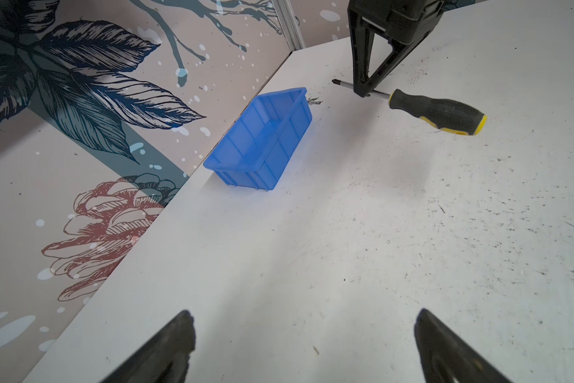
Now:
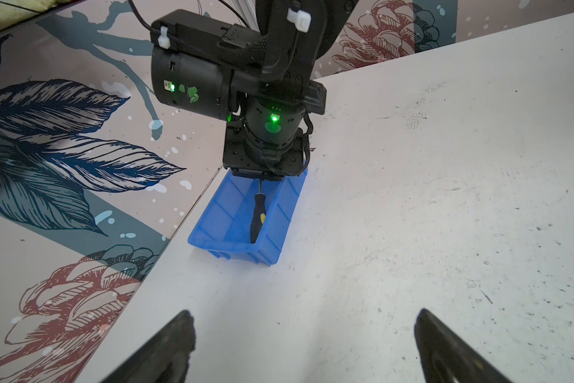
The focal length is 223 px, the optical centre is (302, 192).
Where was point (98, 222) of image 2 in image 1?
[132, 151]
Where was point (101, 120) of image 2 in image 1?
[136, 62]
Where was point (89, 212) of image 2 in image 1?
[125, 141]
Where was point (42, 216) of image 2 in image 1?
[90, 137]
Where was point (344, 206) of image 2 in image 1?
[339, 146]
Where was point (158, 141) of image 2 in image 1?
[183, 88]
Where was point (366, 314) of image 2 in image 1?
[342, 222]
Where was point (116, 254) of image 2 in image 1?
[145, 181]
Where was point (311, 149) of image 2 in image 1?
[318, 102]
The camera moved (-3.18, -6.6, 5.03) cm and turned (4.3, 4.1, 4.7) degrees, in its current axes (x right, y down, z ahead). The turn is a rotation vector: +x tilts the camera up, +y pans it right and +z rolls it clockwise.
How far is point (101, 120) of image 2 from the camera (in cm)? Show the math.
Match in image 1: (136, 62)
Lens distortion: small, but non-square pixels can throw off triangulation
Depth by eye ≈ 39.8 cm
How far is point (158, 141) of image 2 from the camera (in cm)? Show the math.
Match in image 1: (183, 88)
Lens distortion: small, but non-square pixels can throw off triangulation
Depth by eye ≈ 47.8 cm
